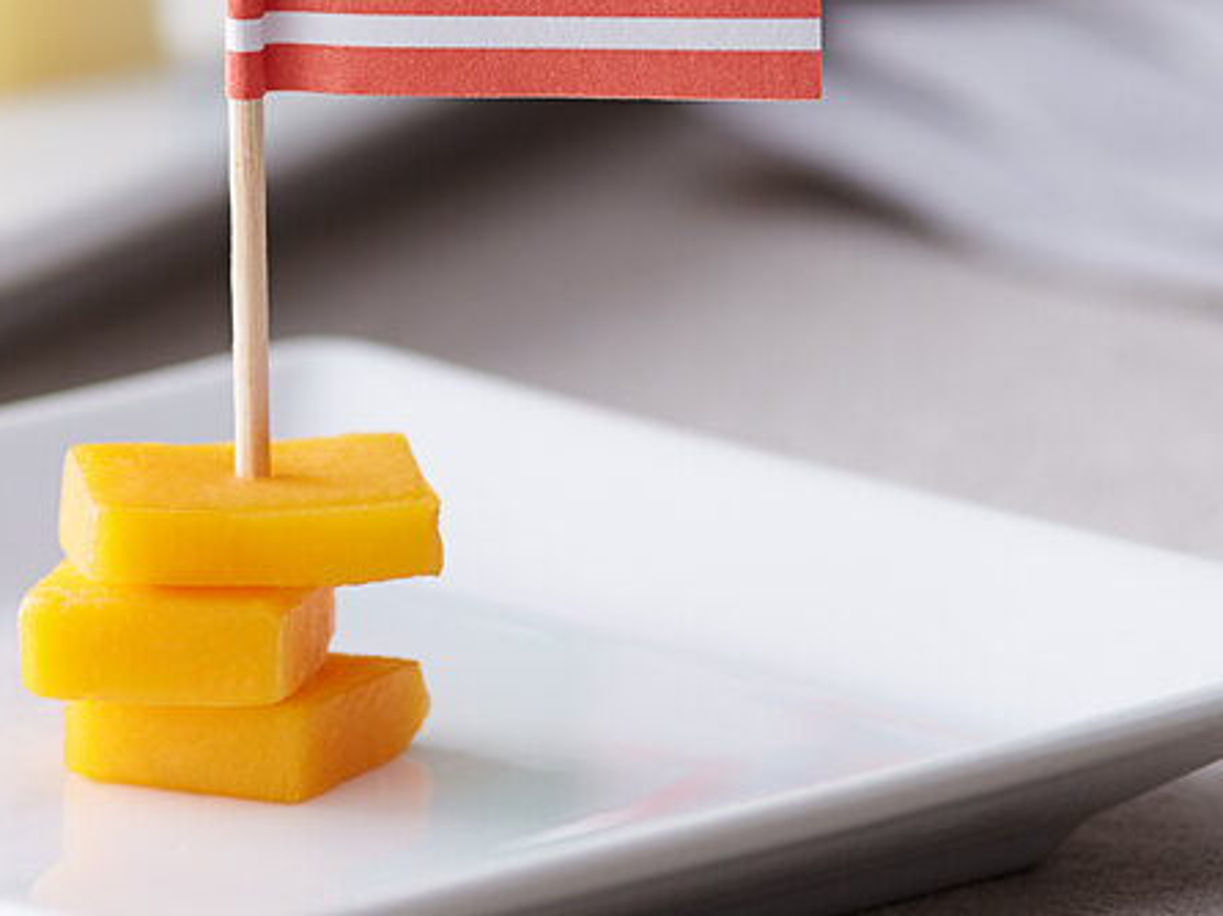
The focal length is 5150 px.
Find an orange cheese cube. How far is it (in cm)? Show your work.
Position in the image: (250, 519)
Opposite edges: (61, 514), (437, 514)
Size in pixels = 437 - 61 = 376 px
Actual size ≈ 1.9 cm
Depth = focal length × actual size / size in pixels = 5150 × 1.9 / 376 = 26.0 cm
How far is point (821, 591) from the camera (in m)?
0.282
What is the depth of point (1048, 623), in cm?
27.2
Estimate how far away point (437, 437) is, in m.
0.304
